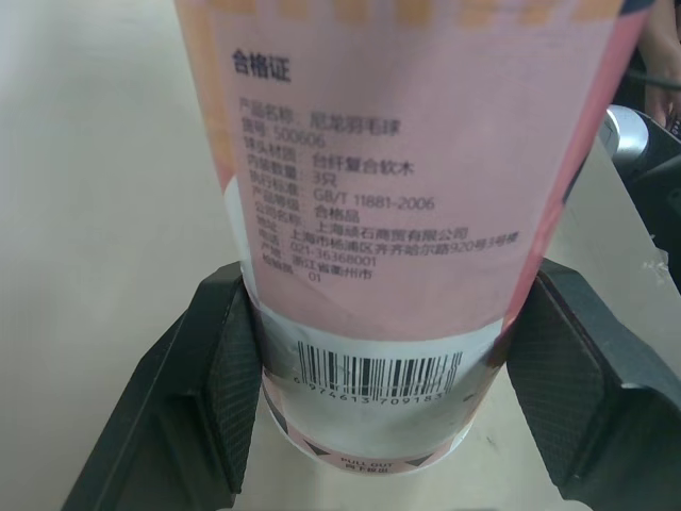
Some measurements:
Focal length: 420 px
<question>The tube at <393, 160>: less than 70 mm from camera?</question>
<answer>yes</answer>
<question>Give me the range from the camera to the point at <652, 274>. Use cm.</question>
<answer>14.7 cm</answer>
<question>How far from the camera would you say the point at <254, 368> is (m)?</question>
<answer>0.078 m</answer>
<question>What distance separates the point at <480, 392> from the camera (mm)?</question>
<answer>77 mm</answer>
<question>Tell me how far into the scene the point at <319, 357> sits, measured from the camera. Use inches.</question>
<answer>2.6 in</answer>
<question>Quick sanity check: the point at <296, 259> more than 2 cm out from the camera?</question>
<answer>yes</answer>
